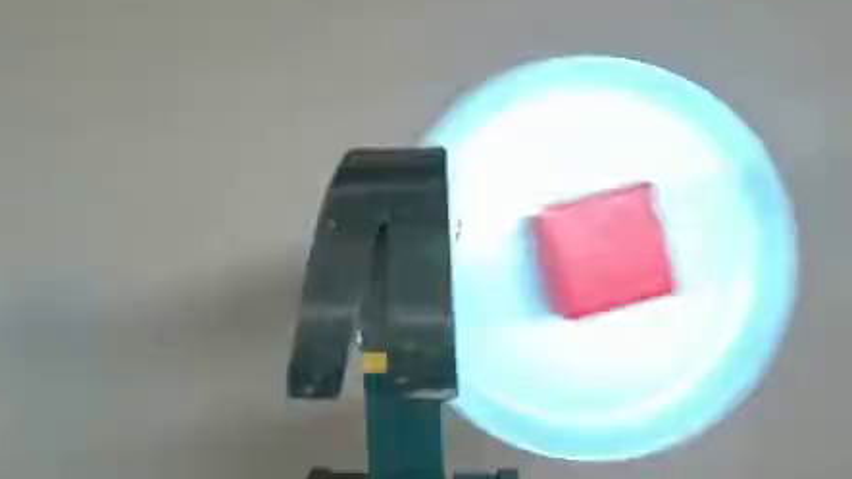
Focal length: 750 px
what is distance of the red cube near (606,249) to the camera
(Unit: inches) Around 12 inches.
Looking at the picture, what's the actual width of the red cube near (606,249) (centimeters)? That'd be about 5 centimeters.
